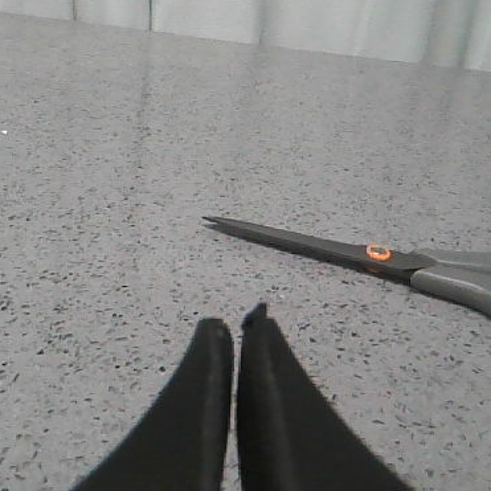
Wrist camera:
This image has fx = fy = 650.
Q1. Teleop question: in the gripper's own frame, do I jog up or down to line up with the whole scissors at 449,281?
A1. Down.

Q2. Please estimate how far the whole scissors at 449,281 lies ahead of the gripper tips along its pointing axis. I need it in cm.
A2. 14.3 cm.

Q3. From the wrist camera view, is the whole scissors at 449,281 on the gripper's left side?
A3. Nope.

